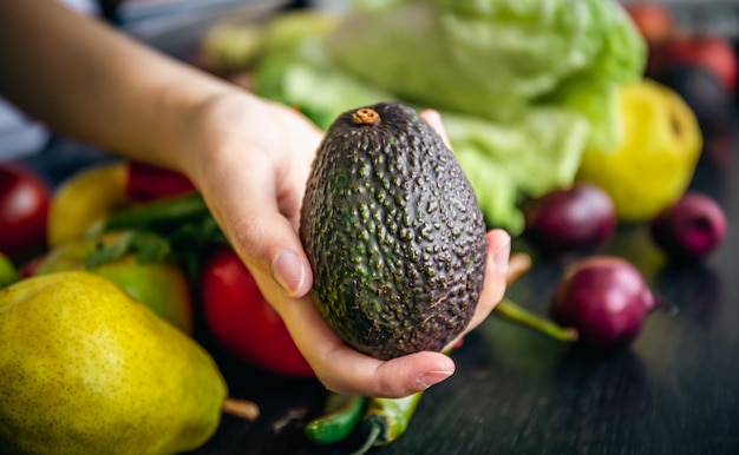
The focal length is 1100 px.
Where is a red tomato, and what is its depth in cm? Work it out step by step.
Location: (247, 317)
Opposite edges: (205, 263), (293, 376)
Size in the image = √((293 − 205)² + (376 − 263)²) = 143 px
True size ≈ 6.8 cm
Depth = focal length × true size / size in the image = 1100 × 6.8 / 143 = 52.3 cm
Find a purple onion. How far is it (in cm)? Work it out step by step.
Location: (602, 302)
Opposite edges: (557, 284), (645, 320)
Size in the image = √((645 − 557)² + (320 − 284)²) = 95 px
True size ≈ 4.6 cm
Depth = focal length × true size / size in the image = 1100 × 4.6 / 95 = 53.3 cm
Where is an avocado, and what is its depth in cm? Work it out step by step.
Location: (392, 232)
Opposite edges: (373, 105), (411, 353)
Size in the image = √((411 − 373)² + (353 − 105)²) = 251 px
True size ≈ 9.7 cm
Depth = focal length × true size / size in the image = 1100 × 9.7 / 251 = 42.5 cm
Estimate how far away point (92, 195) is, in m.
0.63
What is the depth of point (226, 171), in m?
0.47
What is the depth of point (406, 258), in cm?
42.4
